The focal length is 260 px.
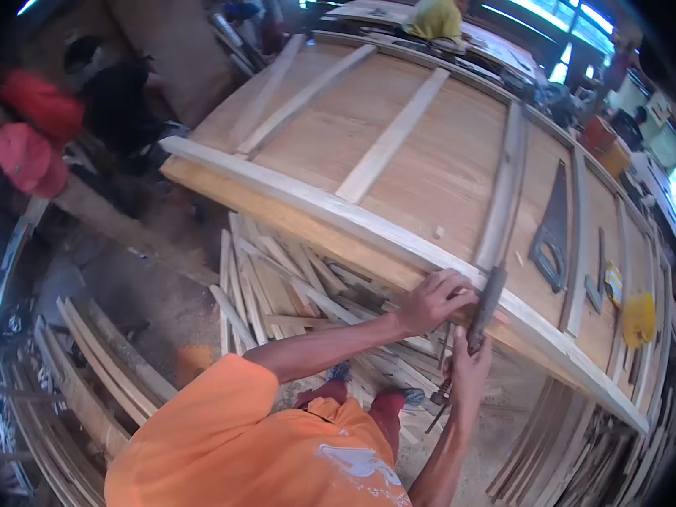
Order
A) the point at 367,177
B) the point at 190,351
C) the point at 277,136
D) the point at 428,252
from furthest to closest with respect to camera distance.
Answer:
the point at 190,351, the point at 277,136, the point at 367,177, the point at 428,252

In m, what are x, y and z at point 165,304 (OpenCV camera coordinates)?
(-1.277, 0.365, 1.588)

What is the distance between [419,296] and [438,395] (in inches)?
6.87

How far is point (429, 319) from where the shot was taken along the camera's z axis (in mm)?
401

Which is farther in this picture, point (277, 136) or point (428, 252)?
point (277, 136)

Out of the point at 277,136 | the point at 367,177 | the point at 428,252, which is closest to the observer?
the point at 428,252

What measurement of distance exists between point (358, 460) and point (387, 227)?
1.324ft

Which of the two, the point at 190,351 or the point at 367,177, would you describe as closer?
the point at 367,177

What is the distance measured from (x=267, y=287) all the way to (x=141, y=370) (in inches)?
35.20

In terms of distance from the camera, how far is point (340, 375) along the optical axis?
1362 millimetres

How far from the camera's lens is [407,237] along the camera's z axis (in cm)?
45.9

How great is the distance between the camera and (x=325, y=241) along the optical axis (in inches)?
19.95

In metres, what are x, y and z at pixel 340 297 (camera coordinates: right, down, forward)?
(0.017, 0.250, 1.482)

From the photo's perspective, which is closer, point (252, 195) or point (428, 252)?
point (428, 252)

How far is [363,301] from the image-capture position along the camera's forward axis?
1.415 m

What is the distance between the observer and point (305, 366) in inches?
14.97

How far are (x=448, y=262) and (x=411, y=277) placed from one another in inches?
3.04

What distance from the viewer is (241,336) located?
1369 mm

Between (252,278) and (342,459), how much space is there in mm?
1221

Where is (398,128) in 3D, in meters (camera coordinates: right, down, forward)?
(0.150, -0.306, 0.571)

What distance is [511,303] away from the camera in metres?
0.409

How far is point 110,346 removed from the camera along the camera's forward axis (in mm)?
1046

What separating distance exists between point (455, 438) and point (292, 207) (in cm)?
52.3
